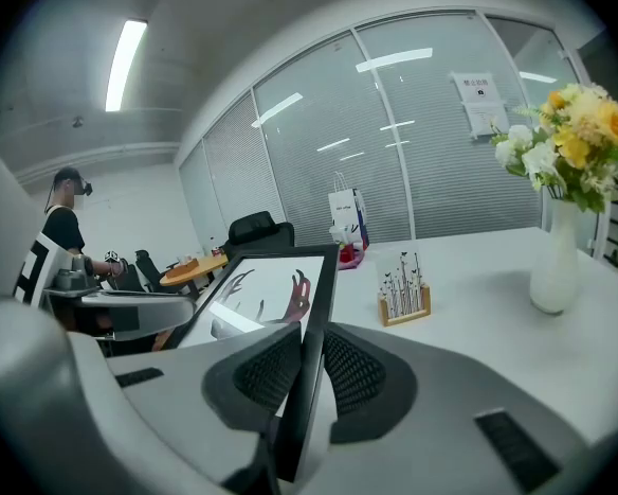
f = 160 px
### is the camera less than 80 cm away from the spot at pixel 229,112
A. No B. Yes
A

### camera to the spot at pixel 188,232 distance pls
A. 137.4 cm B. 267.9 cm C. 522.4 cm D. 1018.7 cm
B

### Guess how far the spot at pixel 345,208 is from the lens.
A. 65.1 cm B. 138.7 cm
A

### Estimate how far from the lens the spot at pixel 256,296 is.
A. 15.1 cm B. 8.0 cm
A

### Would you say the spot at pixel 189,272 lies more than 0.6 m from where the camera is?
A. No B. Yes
B

